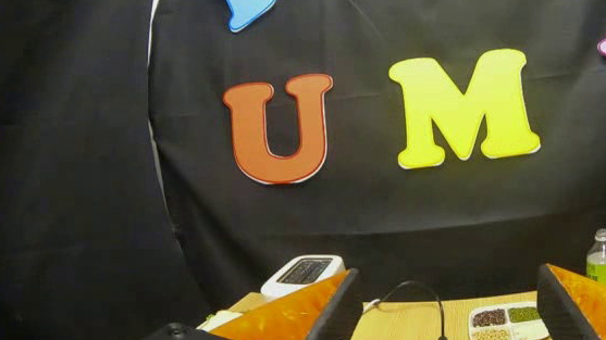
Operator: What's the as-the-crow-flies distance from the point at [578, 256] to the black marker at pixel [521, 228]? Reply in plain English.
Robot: This image doesn't seem to have a black marker in it.
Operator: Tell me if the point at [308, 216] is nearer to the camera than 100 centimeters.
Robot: Yes
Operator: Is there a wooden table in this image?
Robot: Yes
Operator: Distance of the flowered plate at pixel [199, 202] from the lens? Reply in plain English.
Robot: I'd need a view that shows the flowered plate, and this one doesn't.
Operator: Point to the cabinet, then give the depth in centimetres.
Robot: The camera can't see the cabinet from here.
